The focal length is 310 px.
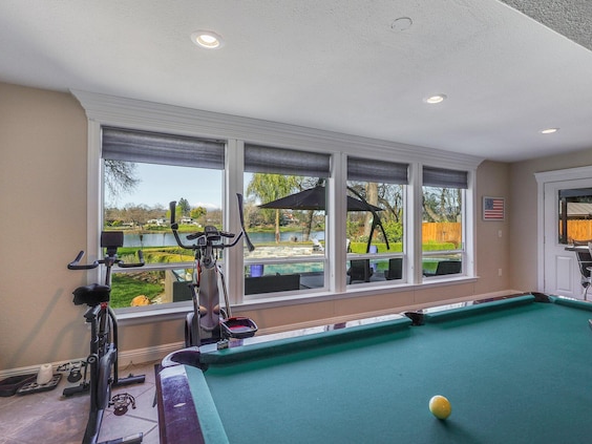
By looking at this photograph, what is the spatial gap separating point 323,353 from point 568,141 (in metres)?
4.61

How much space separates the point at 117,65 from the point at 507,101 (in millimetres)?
3156

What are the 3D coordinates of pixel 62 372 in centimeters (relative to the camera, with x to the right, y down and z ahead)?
(-189, 122, 263)

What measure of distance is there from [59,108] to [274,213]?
7.03 ft

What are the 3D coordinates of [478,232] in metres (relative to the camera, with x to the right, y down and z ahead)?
(2.96, 0.17, 4.98)

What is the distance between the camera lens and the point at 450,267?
16.0ft

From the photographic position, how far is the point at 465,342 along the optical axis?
4.80 ft

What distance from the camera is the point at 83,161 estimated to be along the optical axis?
9.11ft

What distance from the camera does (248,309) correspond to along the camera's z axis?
3310 mm

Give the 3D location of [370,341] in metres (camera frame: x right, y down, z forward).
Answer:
(0.36, 0.58, 1.51)

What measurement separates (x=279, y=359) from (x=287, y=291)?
2.33 metres

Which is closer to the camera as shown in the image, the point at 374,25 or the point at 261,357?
the point at 261,357

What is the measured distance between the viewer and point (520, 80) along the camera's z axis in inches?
90.9

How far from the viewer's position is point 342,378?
115 centimetres

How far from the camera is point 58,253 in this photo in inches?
106

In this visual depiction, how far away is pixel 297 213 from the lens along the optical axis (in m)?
3.76

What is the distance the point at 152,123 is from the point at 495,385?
3.13 metres

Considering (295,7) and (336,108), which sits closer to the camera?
(295,7)

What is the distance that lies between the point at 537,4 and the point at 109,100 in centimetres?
298

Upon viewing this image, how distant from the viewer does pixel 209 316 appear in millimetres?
2558

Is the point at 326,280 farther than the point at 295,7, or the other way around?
the point at 326,280

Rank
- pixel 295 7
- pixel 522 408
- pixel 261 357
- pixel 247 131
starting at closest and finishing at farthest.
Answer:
pixel 522 408, pixel 261 357, pixel 295 7, pixel 247 131

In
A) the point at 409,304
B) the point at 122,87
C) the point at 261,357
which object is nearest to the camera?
the point at 261,357
